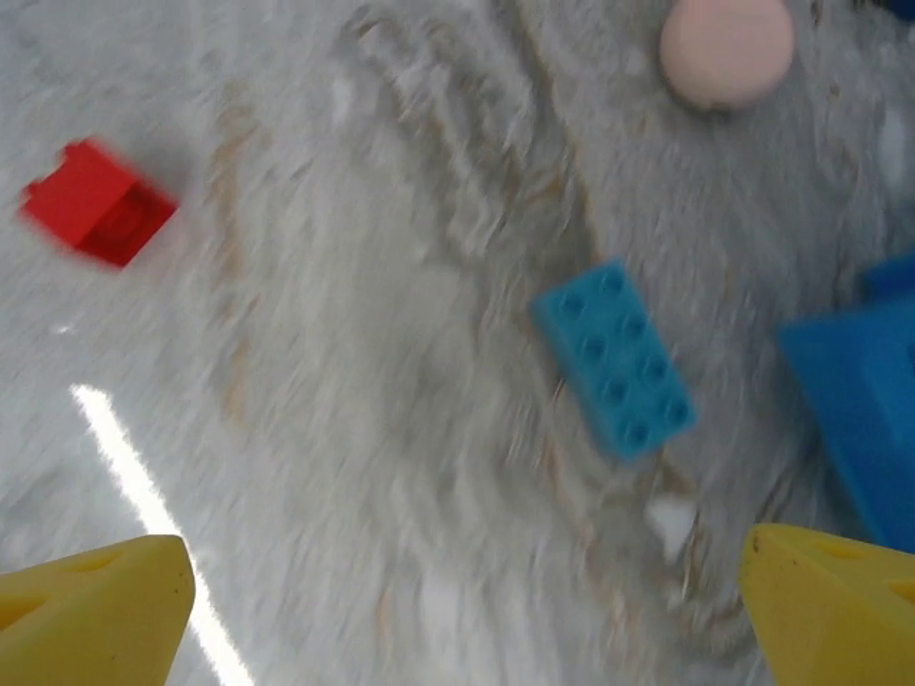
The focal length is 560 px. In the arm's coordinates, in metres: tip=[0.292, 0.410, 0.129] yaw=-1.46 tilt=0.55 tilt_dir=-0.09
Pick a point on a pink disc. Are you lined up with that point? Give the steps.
Pink disc: at (725, 49)
Going straight down, the gripper lands at: (427, 472)
Error right in the picture ≈ 0.110 m
Error up in the picture ≈ 0.152 m
Picture right, in the arm's axes = (cos(yaw), sin(yaw)) = (cos(-1.46), sin(-1.46)) = (0.111, -0.994)
Picture up, in the arm's axes = (-sin(yaw), cos(yaw)) = (0.994, 0.111)
Move = error right × picture right + error up × picture up = 0.110 × (0.111, -0.994) + 0.152 × (0.994, 0.111) = (0.163, -0.092) m
New position = tip + move = (0.292, 0.410) + (0.163, -0.092) = (0.455, 0.318) m
Length of the move = √(0.163² + (-0.092)²) = 0.187 m
Lined up (within 0.02 m)? 0.187 ≥ 0.02, so no
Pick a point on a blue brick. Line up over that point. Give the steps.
Blue brick: at (615, 359)
Going straight down, the gripper lands at: (427, 472)
Error right in the picture ≈ 0.065 m
Error up in the picture ≈ 0.039 m
Picture right, in the arm's axes = (cos(yaw), sin(yaw)) = (cos(-1.46), sin(-1.46)) = (0.111, -0.994)
Picture up, in the arm's axes = (-sin(yaw), cos(yaw)) = (0.994, 0.111)
Move = error right × picture right + error up × picture up = 0.065 × (0.111, -0.994) + 0.039 × (0.994, 0.111) = (0.046, -0.060) m
New position = tip + move = (0.292, 0.410) + (0.046, -0.060) = (0.338, 0.350) m
Length of the move = √(0.046² + (-0.060)²) = 0.076 m
Lined up already (within 0.02 m)? 0.076 ≥ 0.02, so no
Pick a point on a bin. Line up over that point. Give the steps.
Bin: at (858, 415)
Going straight down, the gripper lands at: (427, 472)
Error right in the picture ≈ 0.134 m
Error up in the picture ≈ 0.018 m
Picture right, in the arm's axes = (cos(yaw), sin(yaw)) = (cos(-1.46), sin(-1.46)) = (0.111, -0.994)
Picture up, in the arm's axes = (-sin(yaw), cos(yaw)) = (0.994, 0.111)
Move = error right × picture right + error up × picture up = 0.134 × (0.111, -0.994) + 0.018 × (0.994, 0.111) = (0.033, -0.131) m
New position = tip + move = (0.292, 0.410) + (0.033, -0.131) = (0.325, 0.279) m
Length of the move = √(0.033² + (-0.131)²) = 0.135 m
Lined up already (within 0.02 m)? 0.135 ≥ 0.02, so no
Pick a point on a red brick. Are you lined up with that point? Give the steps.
Red brick: at (99, 200)
Going straight down, the gripper lands at: (427, 472)
Error right in the picture ≈ -0.098 m
Error up in the picture ≈ 0.087 m
Picture right, in the arm's axes = (cos(yaw), sin(yaw)) = (cos(-1.46), sin(-1.46)) = (0.111, -0.994)
Picture up, in the arm's axes = (-sin(yaw), cos(yaw)) = (0.994, 0.111)
Move = error right × picture right + error up × picture up = -0.098 × (0.111, -0.994) + 0.087 × (0.994, 0.111) = (0.076, 0.107) m
New position = tip + move = (0.292, 0.410) + (0.076, 0.107) = (0.368, 0.517) m
Length of the move = √(0.076² + 0.107²) = 0.131 m
Lined up (within 0.02 m)? 0.131 ≥ 0.02, so no
